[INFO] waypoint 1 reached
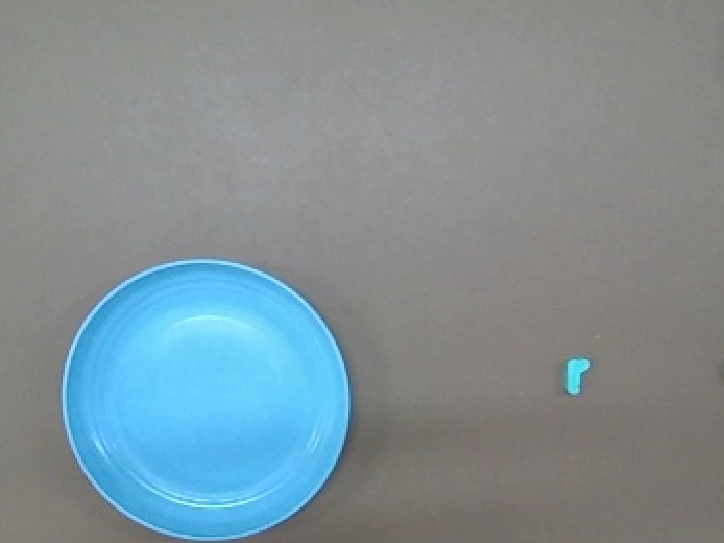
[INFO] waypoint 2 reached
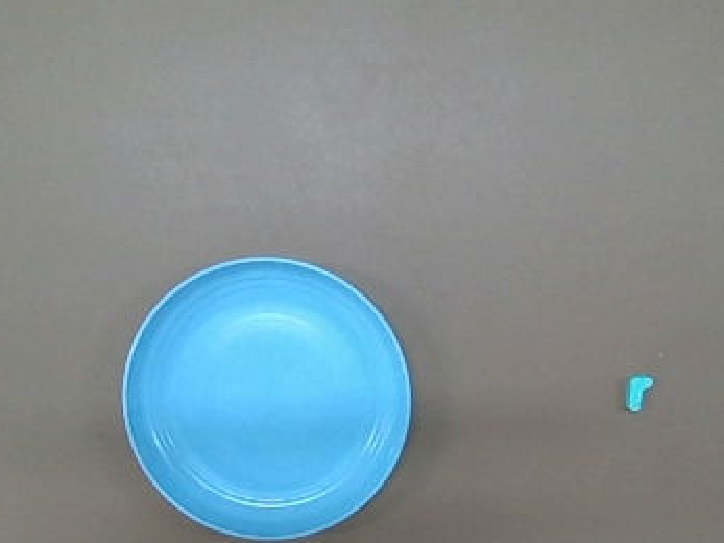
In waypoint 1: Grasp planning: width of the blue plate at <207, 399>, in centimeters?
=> 19.8 centimetres
